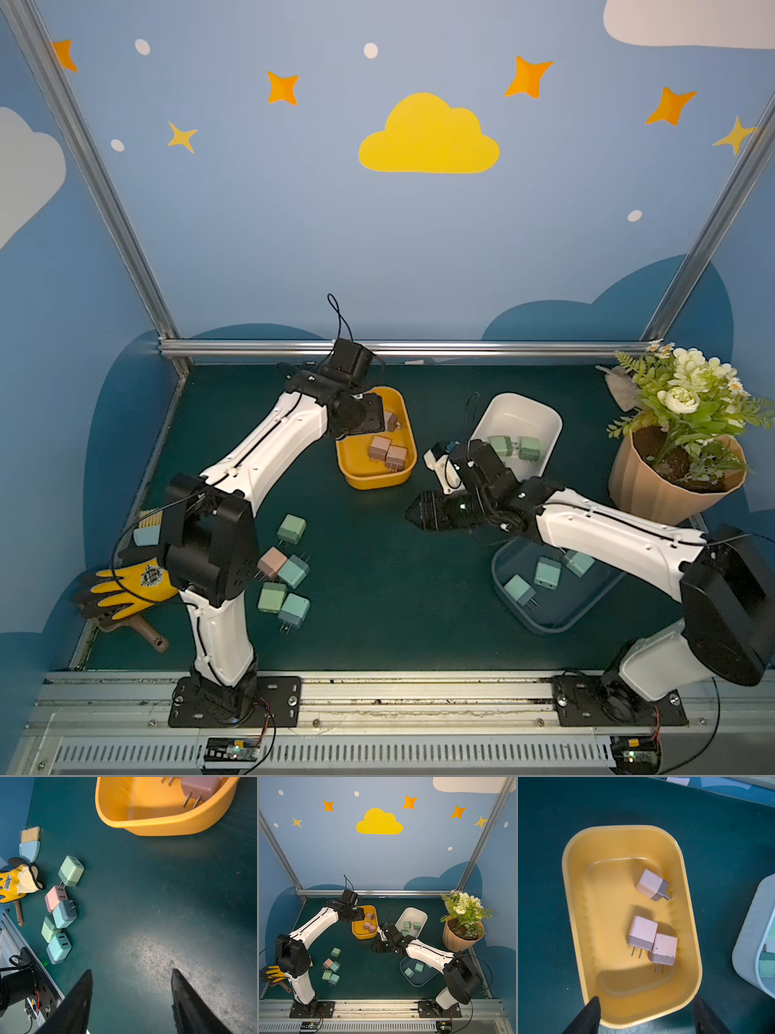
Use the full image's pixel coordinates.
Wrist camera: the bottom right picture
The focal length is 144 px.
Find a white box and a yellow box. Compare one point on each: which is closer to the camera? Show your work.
White box: at (750, 933), depth ≈ 26.4 cm
Yellow box: at (577, 888), depth ≈ 19.9 cm
Depths: 19.9 < 26.4
Closer: yellow box
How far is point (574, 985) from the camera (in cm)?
22.7
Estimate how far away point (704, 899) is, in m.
0.284
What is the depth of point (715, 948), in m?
0.284
